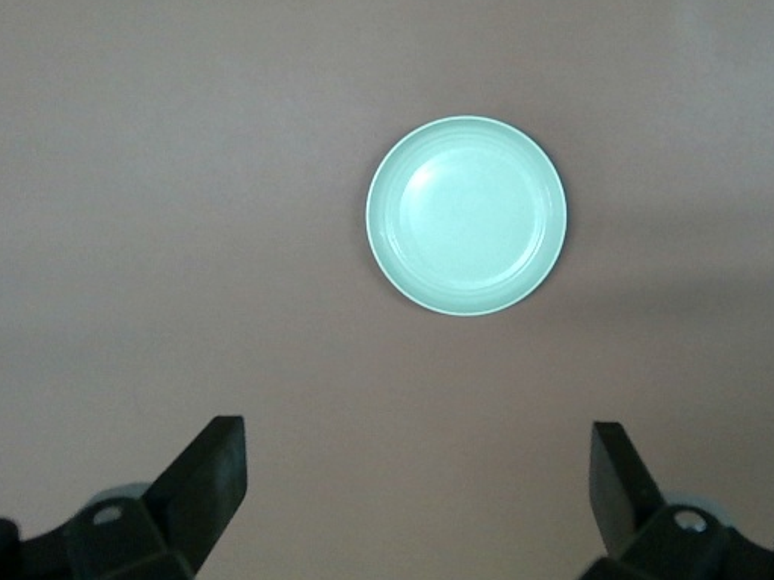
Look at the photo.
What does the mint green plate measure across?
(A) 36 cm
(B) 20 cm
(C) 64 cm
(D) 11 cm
(B) 20 cm
